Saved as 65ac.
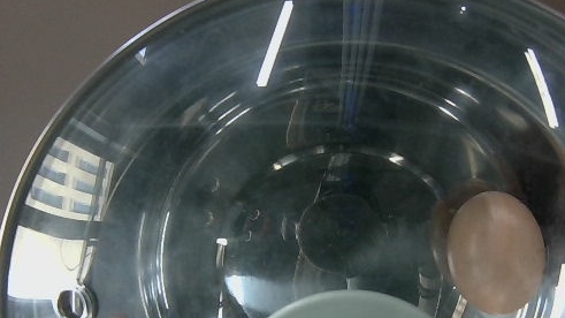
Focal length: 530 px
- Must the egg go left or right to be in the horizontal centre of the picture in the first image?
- left
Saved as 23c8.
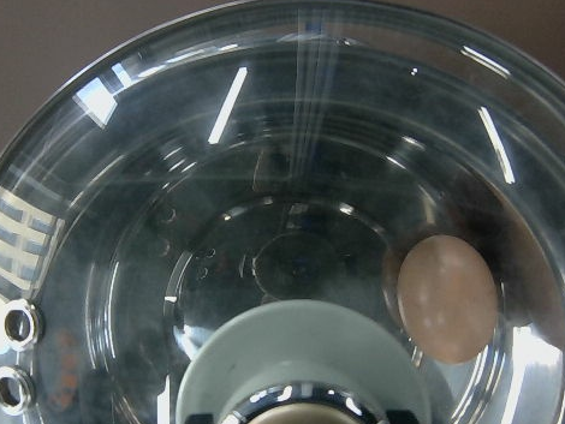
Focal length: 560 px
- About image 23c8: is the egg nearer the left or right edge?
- right
